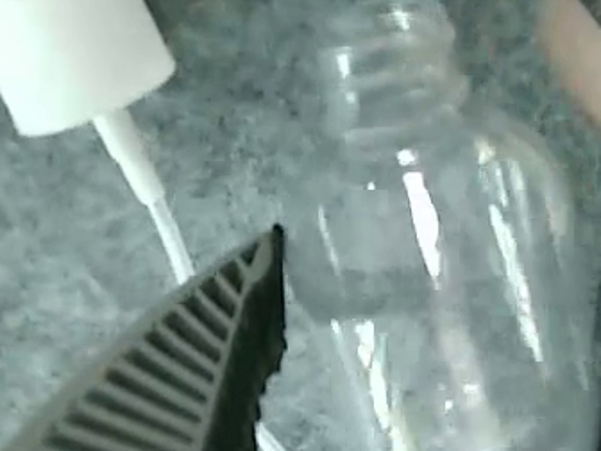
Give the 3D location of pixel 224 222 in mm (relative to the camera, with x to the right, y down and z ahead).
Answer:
(-13, -1, 140)

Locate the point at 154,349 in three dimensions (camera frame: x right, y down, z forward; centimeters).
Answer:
(-1.8, 1.6, 10.6)

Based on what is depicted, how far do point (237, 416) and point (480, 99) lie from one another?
58mm

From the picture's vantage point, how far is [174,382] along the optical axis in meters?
0.10

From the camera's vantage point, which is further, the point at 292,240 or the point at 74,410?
the point at 292,240

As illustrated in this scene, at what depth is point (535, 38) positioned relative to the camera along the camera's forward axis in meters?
0.12

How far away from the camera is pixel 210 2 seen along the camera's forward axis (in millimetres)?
118

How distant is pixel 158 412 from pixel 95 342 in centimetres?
6.5

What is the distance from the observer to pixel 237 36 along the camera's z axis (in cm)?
12.1

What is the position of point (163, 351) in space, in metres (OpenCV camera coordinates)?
(-0.017, 0.016, 0.106)

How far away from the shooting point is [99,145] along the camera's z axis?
0.13 meters

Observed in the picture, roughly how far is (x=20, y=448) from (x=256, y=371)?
34 mm

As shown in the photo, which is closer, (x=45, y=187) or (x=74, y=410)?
(x=74, y=410)

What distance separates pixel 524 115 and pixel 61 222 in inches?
3.16

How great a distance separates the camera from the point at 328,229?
0.13 m

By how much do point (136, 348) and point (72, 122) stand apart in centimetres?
3.0

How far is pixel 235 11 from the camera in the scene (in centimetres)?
11.9

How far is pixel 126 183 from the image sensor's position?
13.8 centimetres

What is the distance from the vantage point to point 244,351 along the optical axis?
0.362 ft

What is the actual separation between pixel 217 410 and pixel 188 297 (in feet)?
0.07
